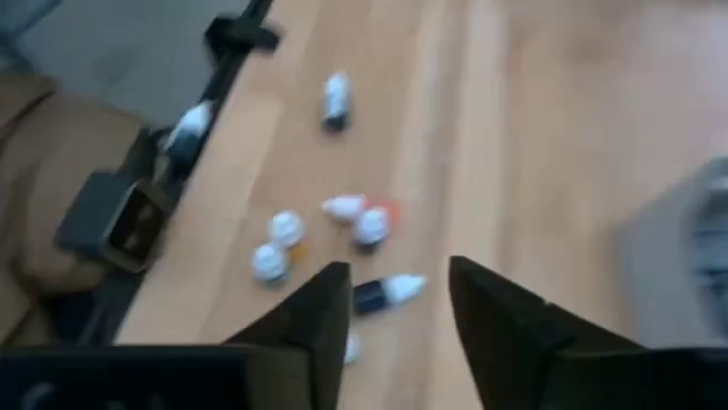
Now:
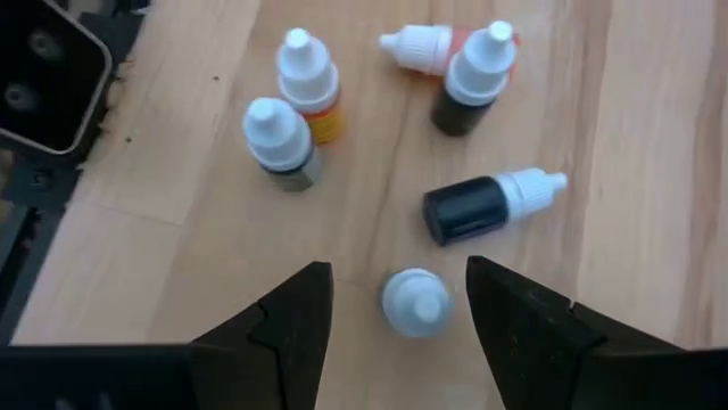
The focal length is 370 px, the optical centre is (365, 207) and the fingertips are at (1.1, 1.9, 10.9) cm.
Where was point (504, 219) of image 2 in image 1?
[388, 303]
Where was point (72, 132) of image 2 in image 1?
[144, 258]
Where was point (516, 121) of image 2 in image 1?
[400, 246]
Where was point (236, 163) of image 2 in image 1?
[240, 272]
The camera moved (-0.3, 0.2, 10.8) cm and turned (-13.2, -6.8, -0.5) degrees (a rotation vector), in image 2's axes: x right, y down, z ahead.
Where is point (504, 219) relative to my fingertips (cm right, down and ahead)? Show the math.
In image 1: (388, 303)
Lens distortion: small
With the camera's turn undone = (388, 303) rotated by (13.2, 6.8, 0.5) degrees = (431, 217)
Disparity in x = 431 - 504 = -73 px
Pixels from centre = 431 - 365 = 66 px
Depth = (focal length * move right - pixels from centre * move ahead) / disparity = (370 * (-0.3) - 66 * 10.8) / (-73) = (-111 - 712.8) / (-73) = -823.8 / (-73) = 11.3 cm
Right of the camera = (x - centre x) * depth / focal length = (504 - 365) * 11.3 / 370 = 4.2 cm
Down from the camera = (y - centre y) * depth / focal length = (219 - 207) * 11.3 / 370 = 0.4 cm
From the fingertips = (right, down, depth) - fingertips = (4.2, 0.4, 11.3) - (1.1, 1.9, 10.9) = (3.1, -1.5, 0.4) cm
Between the fingers? maybe
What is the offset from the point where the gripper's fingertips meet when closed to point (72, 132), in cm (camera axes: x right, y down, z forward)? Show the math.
In image 1: (144, 258)
Lens distortion: small
With the camera's turn undone = (144, 258) rotated by (13.2, 6.8, 0.5) degrees = (201, 170)
Disparity in x = 201 - 72 = 129 px
Pixels from centre = 201 - 365 = -164 px
Depth = (focal length * move right - pixels from centre * move ahead) / disparity = (370 * (-0.3) - (-164) * 10.8) / 129 = (-111 - (-1771.2)) / 129 = 1660.2 / 129 = 12.9 cm
Right of the camera ≈ -10.4 cm
Down from the camera ≈ -2.6 cm
From the fingertips = (right, down, depth) - fingertips = (-10.4, -2.6, 12.9) - (1.1, 1.9, 10.9) = (-11.5, -4.5, 2.0) cm
Between the fingers? no
